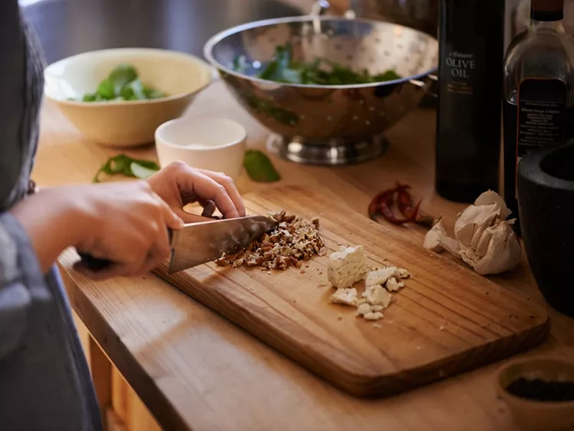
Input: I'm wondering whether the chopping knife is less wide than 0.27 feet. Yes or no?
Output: Yes
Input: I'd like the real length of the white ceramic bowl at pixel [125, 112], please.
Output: Approximately 0.8 feet
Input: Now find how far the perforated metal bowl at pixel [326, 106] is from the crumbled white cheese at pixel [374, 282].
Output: Approximately 1.2 feet
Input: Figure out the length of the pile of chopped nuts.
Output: Approximately 0.4 feet
